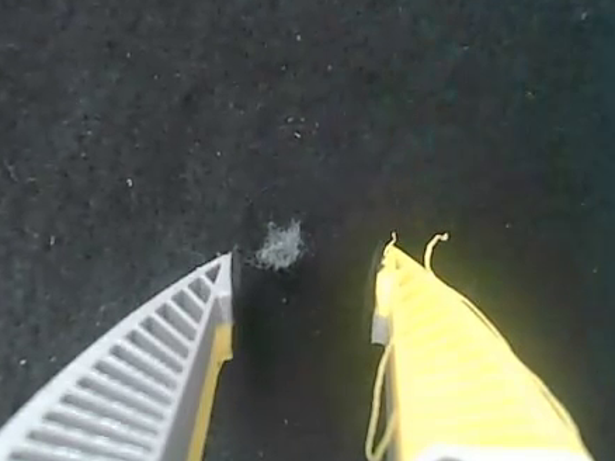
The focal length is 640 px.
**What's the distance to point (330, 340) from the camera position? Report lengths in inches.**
5.3 in

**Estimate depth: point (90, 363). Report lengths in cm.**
9.0 cm

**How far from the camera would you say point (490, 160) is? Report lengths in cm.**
13.4 cm

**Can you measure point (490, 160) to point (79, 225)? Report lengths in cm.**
8.6 cm

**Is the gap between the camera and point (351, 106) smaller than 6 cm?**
no

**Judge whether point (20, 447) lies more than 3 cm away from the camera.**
yes

